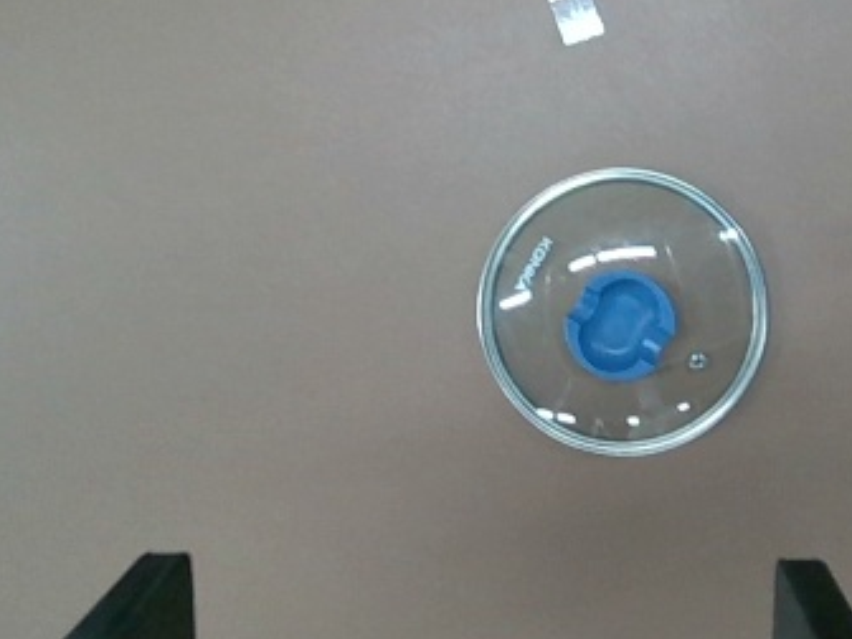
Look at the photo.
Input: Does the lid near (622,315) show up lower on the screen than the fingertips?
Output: No
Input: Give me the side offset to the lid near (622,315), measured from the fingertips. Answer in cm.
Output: 5.0 cm right
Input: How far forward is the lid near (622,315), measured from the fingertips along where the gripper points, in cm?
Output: Approx. 38.9 cm
